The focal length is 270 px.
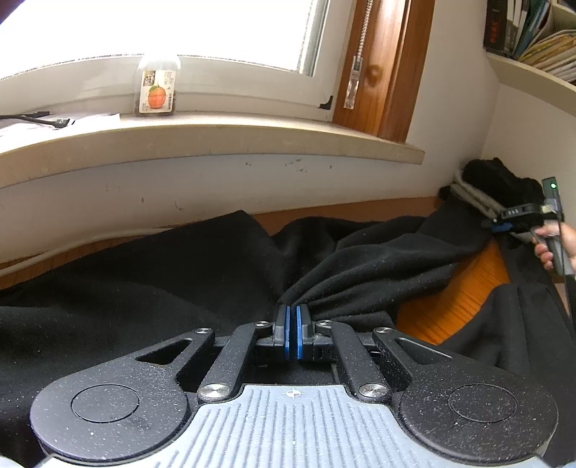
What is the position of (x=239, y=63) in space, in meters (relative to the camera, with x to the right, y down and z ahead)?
(-0.073, -0.243, 0.299)

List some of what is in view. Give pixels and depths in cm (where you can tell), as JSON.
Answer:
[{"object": "windowsill", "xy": [202, 140], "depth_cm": 20.4}, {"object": "wooden table", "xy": [453, 309], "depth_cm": 23.9}, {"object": "garment", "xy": [151, 288]}]

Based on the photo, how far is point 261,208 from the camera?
0.332 metres

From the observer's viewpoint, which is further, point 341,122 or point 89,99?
point 341,122

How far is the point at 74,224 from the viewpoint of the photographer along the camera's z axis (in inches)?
7.29

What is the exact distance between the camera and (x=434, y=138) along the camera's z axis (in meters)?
0.496

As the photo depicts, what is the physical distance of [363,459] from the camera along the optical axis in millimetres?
30

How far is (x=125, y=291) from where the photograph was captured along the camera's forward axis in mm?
152

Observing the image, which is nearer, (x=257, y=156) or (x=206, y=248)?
(x=206, y=248)

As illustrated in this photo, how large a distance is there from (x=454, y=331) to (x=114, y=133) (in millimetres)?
331

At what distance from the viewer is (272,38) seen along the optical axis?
12.79 inches

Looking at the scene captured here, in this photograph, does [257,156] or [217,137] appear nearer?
[217,137]

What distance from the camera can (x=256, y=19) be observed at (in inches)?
11.61

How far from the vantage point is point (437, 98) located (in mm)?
437

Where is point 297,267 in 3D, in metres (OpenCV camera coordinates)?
(0.003, 0.017, 0.207)

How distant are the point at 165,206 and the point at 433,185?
1.959 feet

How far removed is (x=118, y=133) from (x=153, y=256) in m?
0.098

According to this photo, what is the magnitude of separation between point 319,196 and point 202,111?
19.9 cm
